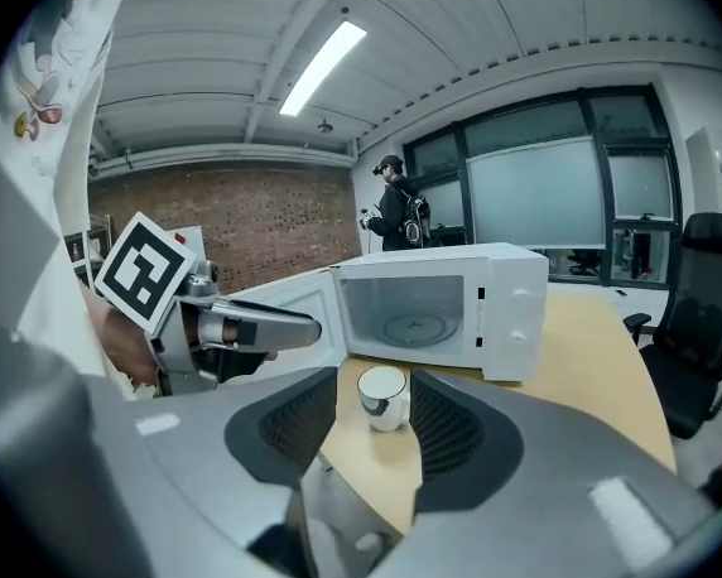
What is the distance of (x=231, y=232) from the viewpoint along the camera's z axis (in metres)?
2.333

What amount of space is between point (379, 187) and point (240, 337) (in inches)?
127.75

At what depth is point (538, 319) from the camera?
24.2 centimetres

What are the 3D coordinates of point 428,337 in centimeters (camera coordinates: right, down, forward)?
(17.2, 12.6, 46.4)

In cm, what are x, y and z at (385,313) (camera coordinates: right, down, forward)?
(8.6, 8.7, 66.3)

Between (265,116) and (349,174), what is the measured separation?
1791 mm

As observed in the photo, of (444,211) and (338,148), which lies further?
(338,148)

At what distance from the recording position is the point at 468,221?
2173 millimetres

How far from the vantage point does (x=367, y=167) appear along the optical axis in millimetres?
2896

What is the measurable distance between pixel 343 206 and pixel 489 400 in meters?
3.618

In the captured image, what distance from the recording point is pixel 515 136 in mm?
1431

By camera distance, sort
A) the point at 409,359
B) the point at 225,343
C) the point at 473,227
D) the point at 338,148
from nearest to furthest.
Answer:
the point at 225,343 < the point at 409,359 < the point at 473,227 < the point at 338,148

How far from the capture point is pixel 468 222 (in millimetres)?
2177

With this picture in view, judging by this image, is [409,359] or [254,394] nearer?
[254,394]

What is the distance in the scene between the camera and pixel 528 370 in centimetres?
26.8

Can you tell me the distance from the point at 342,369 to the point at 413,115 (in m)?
2.992

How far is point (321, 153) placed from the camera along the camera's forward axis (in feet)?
8.453

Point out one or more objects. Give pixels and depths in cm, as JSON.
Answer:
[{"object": "cup", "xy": [384, 395], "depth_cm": 25.6}]
